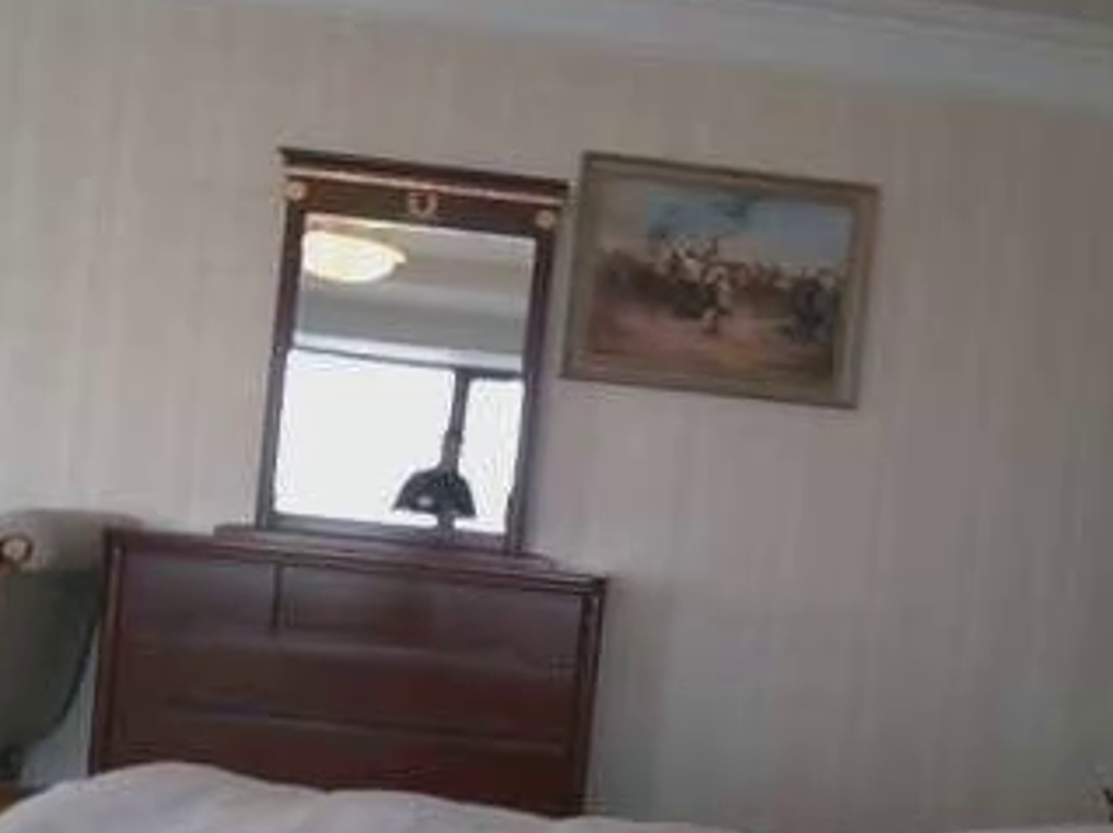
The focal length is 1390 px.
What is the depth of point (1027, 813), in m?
3.678
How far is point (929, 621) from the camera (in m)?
3.641
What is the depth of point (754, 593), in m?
3.605
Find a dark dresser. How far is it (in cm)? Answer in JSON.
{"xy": [309, 659], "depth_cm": 307.6}
